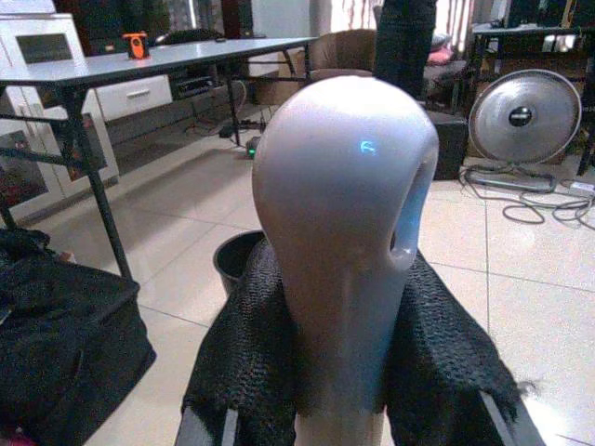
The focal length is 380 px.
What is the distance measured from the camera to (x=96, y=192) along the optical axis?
1018mm

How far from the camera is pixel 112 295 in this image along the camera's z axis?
83.0cm

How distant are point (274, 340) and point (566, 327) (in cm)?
117.5

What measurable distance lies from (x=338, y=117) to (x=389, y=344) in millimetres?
40

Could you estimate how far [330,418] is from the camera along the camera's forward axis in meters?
0.07

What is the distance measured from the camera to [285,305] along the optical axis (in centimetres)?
6.5

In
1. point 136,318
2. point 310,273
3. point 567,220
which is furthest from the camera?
point 567,220

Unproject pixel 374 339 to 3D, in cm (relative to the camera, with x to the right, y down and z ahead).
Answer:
(1.3, 1.9, 6.3)

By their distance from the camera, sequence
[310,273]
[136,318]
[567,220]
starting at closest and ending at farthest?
[310,273] → [136,318] → [567,220]

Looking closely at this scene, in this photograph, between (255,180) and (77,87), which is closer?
(255,180)

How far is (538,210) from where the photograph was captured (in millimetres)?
1501

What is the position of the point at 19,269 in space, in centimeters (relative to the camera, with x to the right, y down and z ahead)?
(-67.3, 11.3, 91.4)

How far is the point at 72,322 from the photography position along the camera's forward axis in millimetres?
737

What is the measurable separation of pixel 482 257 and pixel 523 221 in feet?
1.11

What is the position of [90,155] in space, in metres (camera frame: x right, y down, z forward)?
(-0.534, -0.174, 0.971)

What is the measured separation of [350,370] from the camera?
6.6 cm

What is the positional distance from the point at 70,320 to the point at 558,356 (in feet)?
3.57

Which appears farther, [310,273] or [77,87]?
[77,87]

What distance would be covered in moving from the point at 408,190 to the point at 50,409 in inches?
33.37

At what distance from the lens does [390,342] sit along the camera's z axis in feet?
0.22

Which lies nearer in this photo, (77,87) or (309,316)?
(309,316)

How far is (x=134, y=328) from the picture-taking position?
0.87 m

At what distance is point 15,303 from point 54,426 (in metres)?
0.25
